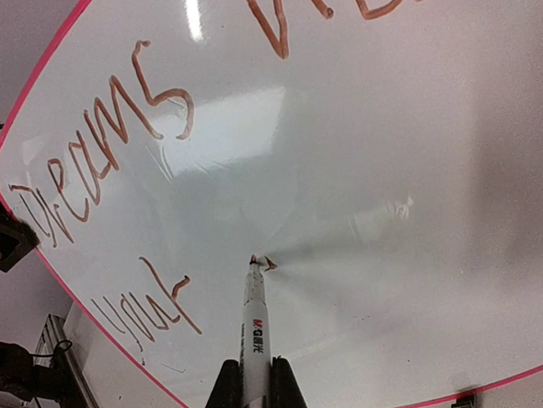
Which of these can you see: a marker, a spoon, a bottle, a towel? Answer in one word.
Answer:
Marker
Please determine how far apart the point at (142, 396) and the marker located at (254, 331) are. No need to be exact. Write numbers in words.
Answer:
three hundred sixty-five millimetres
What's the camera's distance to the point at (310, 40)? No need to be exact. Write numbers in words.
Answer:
ninety-seven millimetres
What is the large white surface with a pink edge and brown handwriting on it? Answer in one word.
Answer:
Whiteboard
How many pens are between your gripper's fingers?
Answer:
There is one pen between my gripper's fingers.
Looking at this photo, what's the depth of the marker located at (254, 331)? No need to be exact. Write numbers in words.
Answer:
one hundred two millimetres
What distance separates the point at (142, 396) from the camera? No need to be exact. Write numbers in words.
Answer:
three hundred forty-six millimetres
